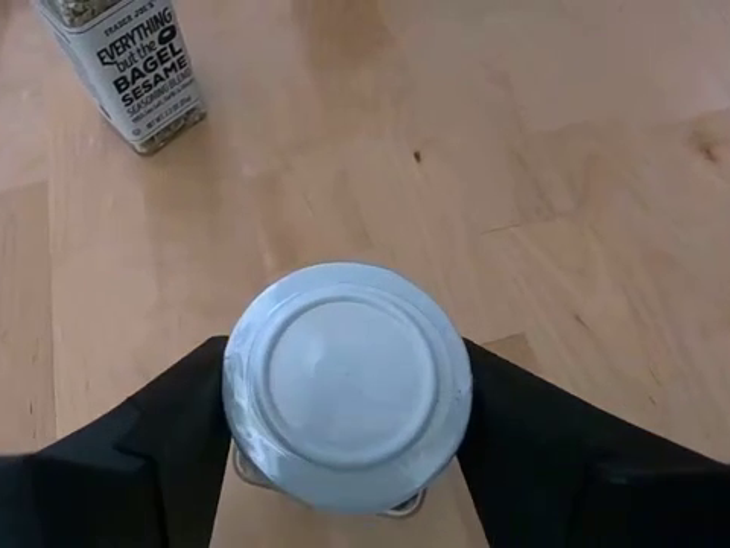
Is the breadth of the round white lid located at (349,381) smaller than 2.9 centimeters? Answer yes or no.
No
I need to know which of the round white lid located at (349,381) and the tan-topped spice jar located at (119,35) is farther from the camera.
The tan-topped spice jar
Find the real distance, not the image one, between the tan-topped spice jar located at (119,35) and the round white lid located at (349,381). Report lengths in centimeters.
Around 16.7 centimeters
